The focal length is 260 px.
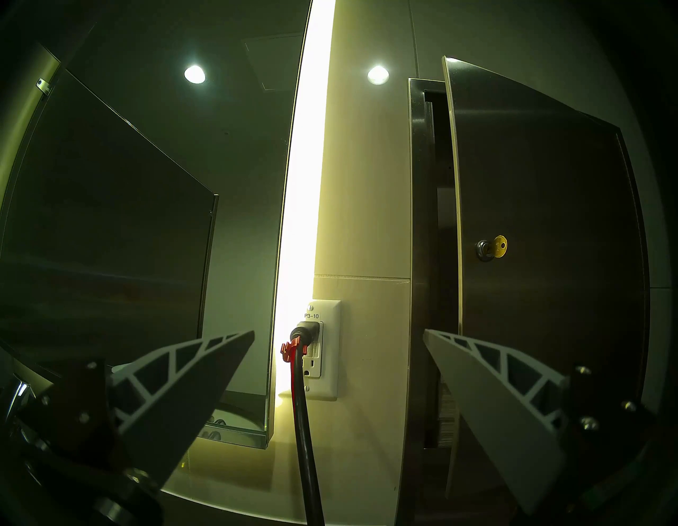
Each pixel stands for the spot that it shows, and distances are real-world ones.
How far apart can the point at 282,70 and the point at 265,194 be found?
0.568 feet

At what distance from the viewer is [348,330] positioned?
12.40 inches

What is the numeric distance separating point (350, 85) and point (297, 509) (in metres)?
0.602

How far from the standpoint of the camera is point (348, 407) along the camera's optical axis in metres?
0.302

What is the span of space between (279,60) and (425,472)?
562 mm

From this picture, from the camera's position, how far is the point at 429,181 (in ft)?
1.093

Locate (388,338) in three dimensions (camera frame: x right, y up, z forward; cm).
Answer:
(6.1, -9.1, 31.1)

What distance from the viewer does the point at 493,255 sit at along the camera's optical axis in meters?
0.246

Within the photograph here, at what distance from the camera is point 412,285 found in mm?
316

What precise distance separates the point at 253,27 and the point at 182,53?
0.406 ft

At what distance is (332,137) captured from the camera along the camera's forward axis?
0.353 meters

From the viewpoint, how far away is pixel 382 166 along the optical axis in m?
0.343

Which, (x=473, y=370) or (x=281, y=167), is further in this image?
(x=281, y=167)

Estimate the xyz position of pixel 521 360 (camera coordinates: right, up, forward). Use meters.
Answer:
(0.054, -0.028, 0.069)

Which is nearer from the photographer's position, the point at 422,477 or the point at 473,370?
the point at 473,370

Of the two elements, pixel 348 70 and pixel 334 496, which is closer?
pixel 334 496

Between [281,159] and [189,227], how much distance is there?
0.454 ft

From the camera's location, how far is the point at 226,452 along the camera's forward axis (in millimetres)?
300

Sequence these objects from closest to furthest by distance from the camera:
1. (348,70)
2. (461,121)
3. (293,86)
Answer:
1. (461,121)
2. (293,86)
3. (348,70)

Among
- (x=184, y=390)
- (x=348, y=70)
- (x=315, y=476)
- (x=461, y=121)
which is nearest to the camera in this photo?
(x=184, y=390)

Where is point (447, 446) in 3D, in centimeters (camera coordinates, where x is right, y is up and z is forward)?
(13.5, -22.6, 28.8)

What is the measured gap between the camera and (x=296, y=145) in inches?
13.82

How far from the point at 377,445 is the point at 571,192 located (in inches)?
16.45
